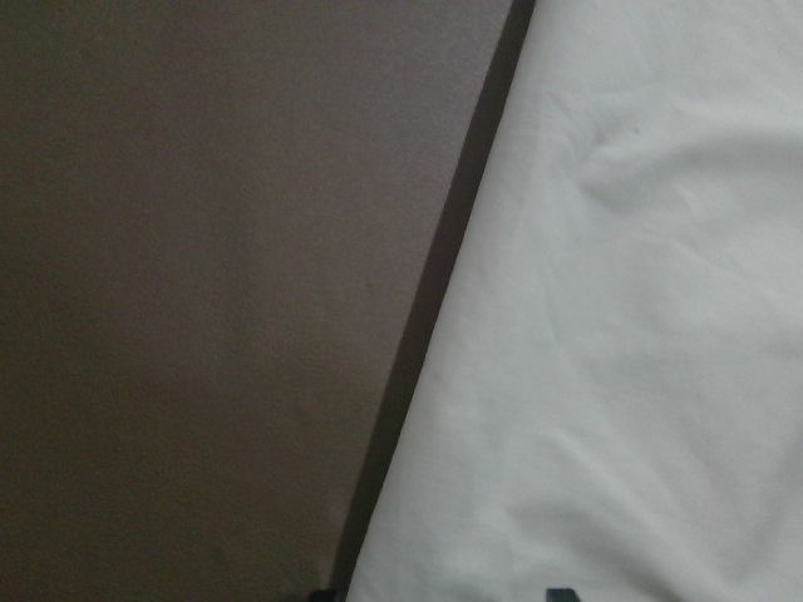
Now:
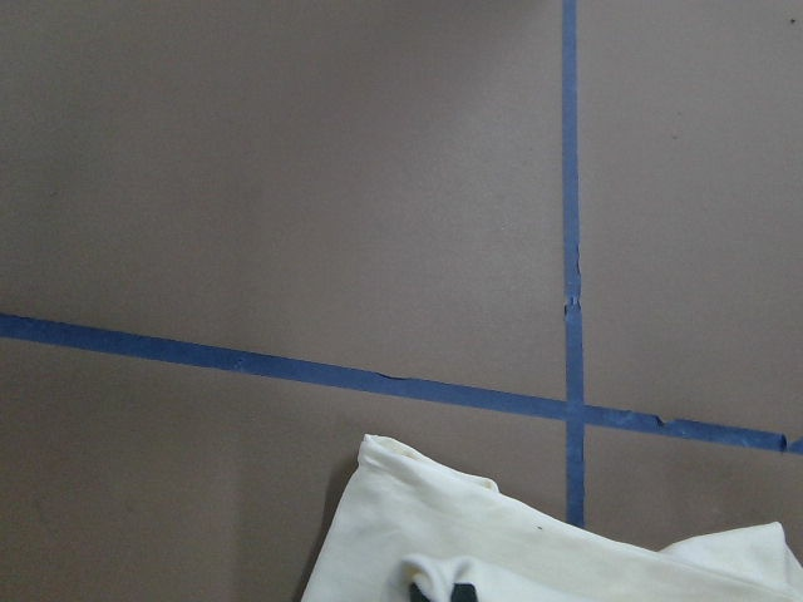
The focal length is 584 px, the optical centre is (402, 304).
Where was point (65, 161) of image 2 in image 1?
out of view
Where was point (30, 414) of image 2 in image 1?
out of view
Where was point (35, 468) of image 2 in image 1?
out of view
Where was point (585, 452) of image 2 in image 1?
out of view
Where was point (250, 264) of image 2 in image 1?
out of view
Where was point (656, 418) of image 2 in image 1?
out of view
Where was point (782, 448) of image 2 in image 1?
out of view
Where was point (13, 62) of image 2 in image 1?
out of view
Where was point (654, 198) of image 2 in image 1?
out of view
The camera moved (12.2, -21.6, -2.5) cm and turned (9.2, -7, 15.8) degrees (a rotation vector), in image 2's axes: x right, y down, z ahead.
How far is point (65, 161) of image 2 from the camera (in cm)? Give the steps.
Match in image 1: out of view, so can't triangulate
Depth by eye: about 27.5 cm
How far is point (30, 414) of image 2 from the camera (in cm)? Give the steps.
Match in image 1: out of view, so can't triangulate
Depth by eye: about 23.9 cm
